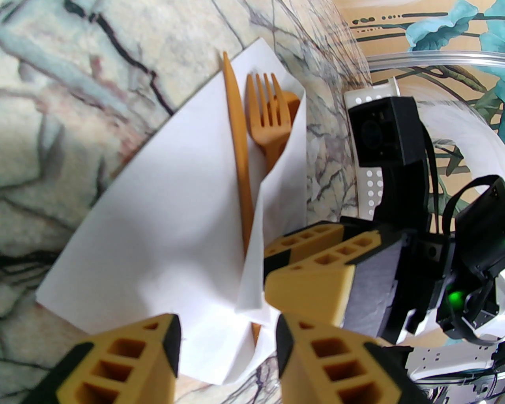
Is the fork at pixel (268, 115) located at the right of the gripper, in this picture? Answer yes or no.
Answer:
yes
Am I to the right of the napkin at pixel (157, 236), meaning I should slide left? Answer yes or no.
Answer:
yes
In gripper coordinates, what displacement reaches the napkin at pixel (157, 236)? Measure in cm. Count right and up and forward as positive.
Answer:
-2.3, 2.1, 2.3
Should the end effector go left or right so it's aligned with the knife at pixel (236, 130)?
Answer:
right
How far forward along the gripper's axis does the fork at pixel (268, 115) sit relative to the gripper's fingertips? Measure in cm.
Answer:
9.0
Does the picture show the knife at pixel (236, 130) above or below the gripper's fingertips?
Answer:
above
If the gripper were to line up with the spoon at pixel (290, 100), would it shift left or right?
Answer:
right
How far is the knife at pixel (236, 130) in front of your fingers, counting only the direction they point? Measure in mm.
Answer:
75
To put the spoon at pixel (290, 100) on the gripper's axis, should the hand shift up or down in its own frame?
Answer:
up
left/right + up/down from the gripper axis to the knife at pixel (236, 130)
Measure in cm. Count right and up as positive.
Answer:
1.2, 5.0
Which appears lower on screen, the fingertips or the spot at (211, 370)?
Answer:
the spot at (211, 370)
